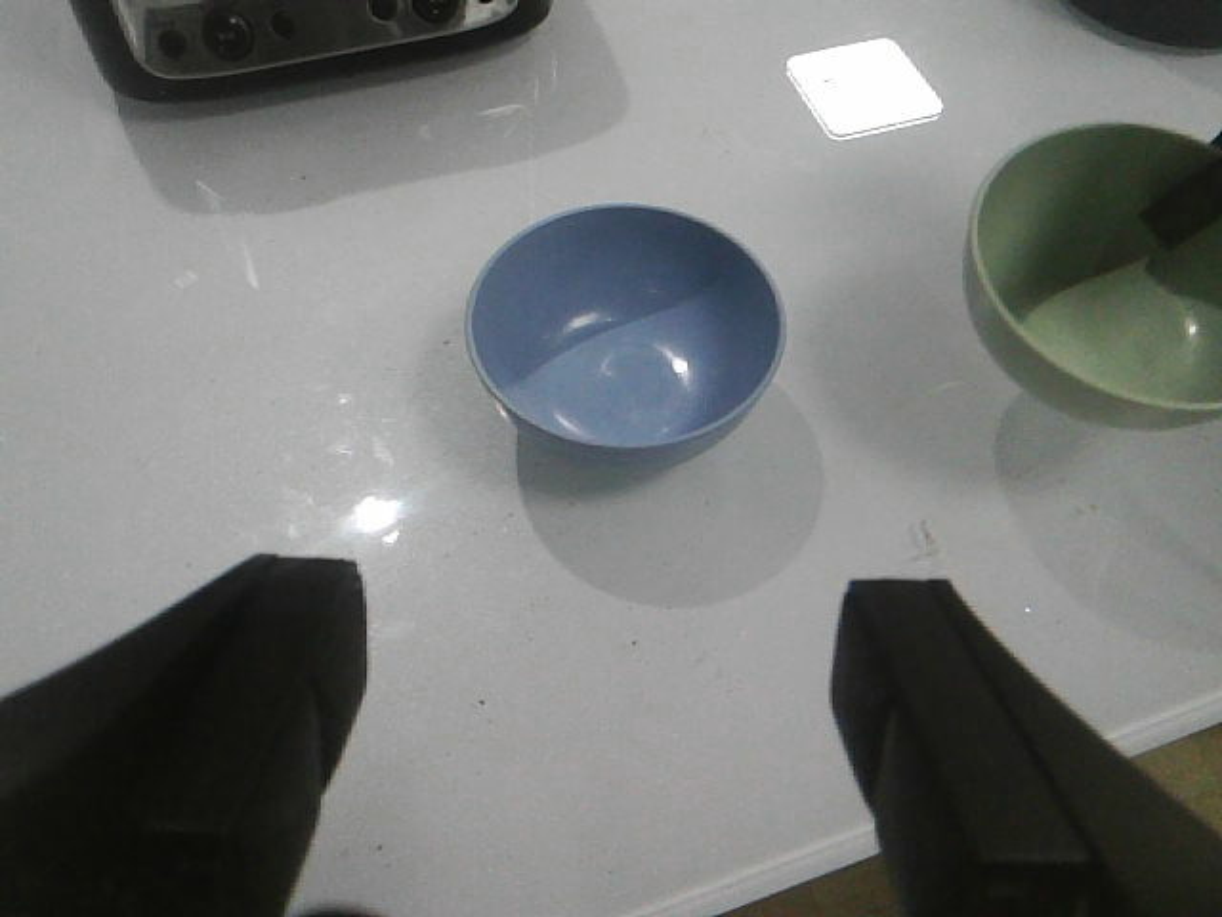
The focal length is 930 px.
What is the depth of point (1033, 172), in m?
0.402
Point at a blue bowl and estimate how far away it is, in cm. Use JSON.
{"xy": [625, 325], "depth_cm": 45.6}
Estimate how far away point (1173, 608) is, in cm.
37.9
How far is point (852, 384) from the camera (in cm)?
44.5
